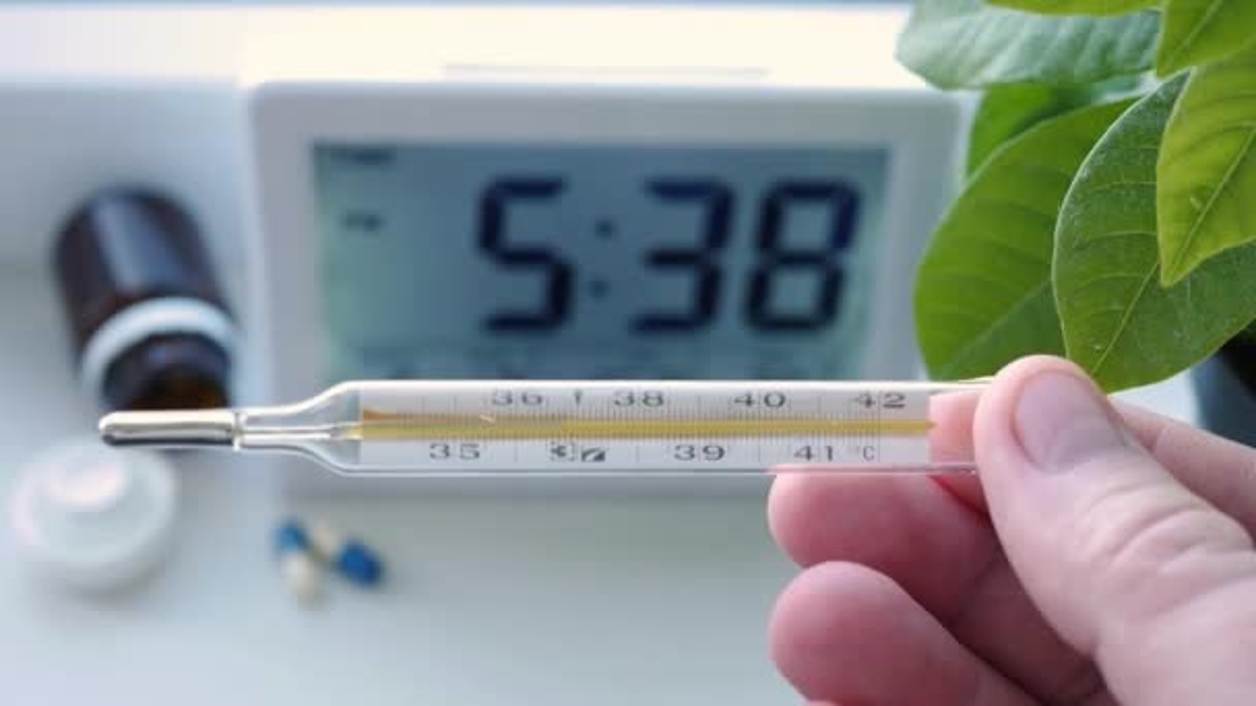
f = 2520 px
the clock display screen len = 120mm
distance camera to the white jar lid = 547mm
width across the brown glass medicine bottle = 35mm
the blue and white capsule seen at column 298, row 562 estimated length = 19mm
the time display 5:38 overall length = 78mm
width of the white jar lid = 35mm
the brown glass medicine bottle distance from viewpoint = 569mm
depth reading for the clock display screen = 548mm
